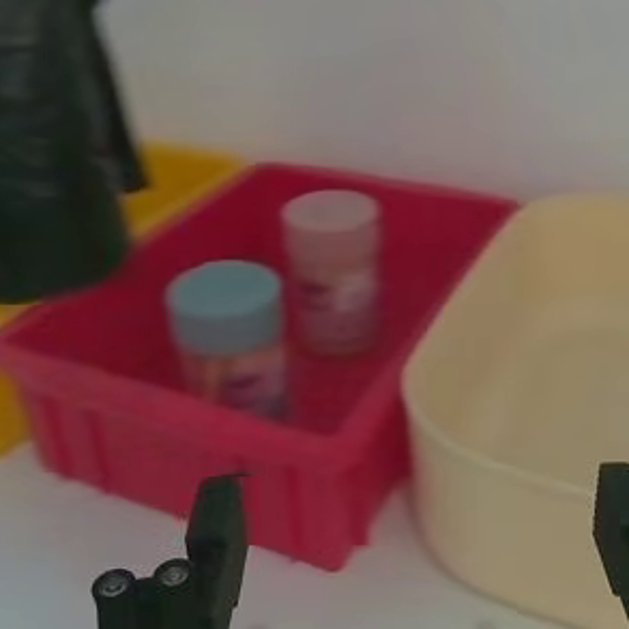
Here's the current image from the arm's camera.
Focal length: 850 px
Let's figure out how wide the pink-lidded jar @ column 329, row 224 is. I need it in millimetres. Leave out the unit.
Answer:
47
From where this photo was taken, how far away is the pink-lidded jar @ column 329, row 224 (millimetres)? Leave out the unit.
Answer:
441
